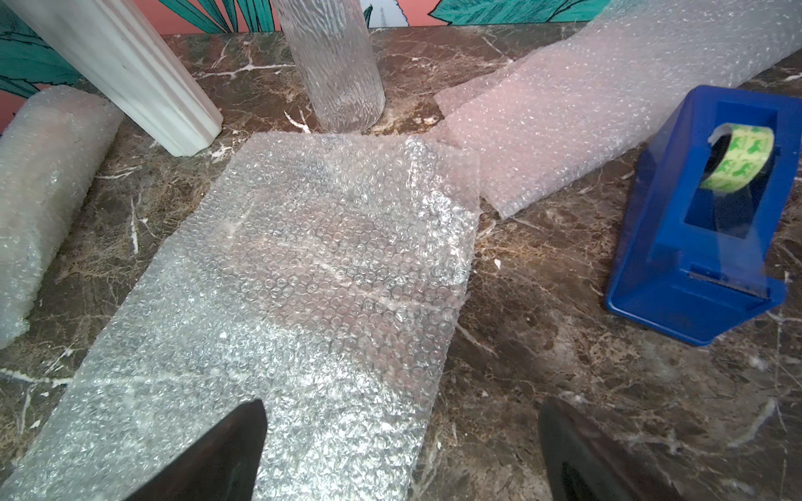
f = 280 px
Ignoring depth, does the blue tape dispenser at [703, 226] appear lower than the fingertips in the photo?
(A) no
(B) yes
(A) no
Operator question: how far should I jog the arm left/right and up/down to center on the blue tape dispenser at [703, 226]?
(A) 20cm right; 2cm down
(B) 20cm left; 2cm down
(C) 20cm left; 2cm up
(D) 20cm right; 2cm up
(D) 20cm right; 2cm up
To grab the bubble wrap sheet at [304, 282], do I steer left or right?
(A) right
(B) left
(B) left
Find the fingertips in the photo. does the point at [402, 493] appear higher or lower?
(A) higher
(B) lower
(B) lower
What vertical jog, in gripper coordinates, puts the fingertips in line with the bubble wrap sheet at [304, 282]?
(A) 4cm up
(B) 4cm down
(B) 4cm down
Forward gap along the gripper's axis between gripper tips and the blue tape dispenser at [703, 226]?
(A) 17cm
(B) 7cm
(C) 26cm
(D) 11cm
(D) 11cm
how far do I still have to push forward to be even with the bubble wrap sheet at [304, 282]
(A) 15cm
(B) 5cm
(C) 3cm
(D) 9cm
(A) 15cm
